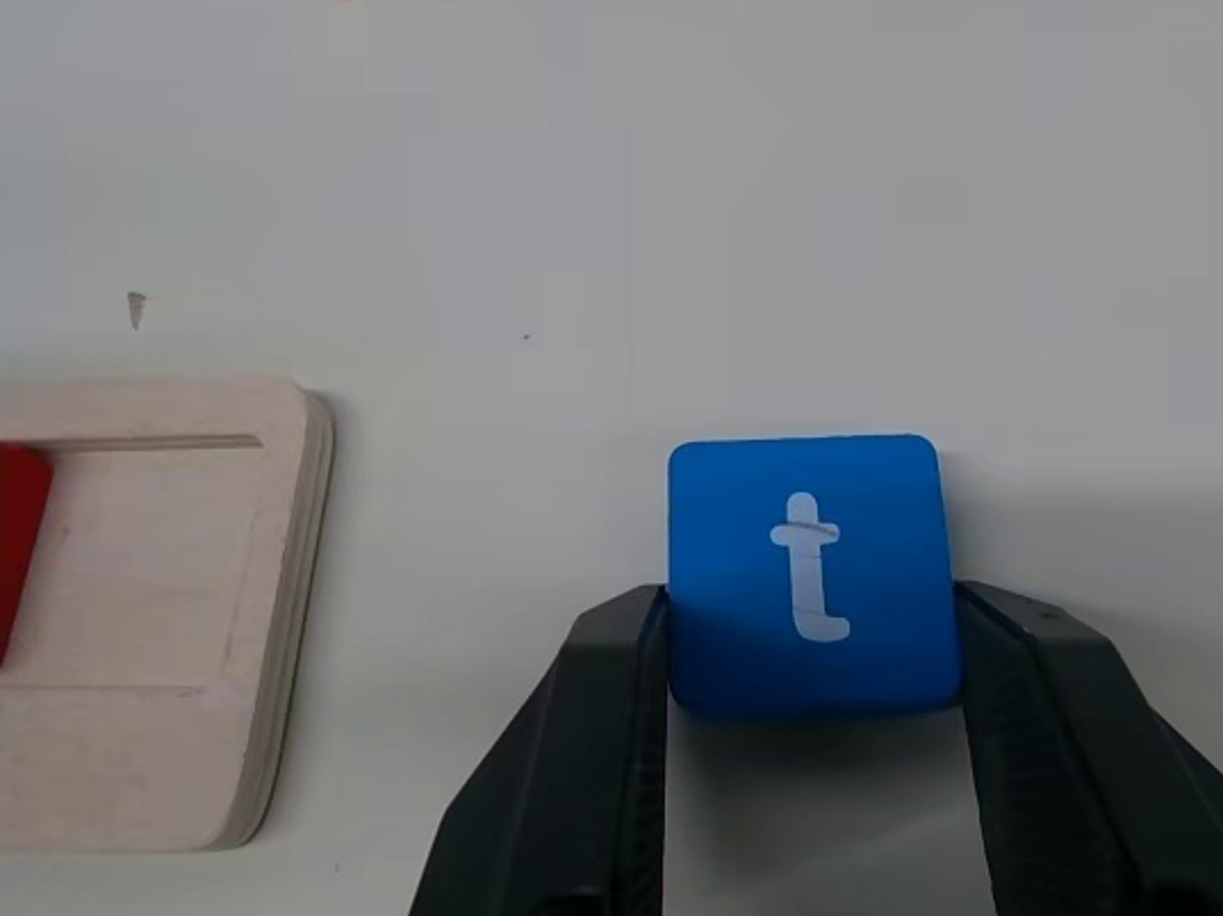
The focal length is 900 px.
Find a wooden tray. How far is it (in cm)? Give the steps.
Pixel: (160, 623)
Edge pixels: (166, 383), (166, 848)
Size in pixels = 848 − 383 = 465 px
True size ≈ 6.6 cm
Distance = focal length × true size / size in pixels = 900 × 6.6 / 465 = 12.8 cm
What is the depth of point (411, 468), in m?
0.130
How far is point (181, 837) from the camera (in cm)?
11.3
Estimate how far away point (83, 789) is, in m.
0.114
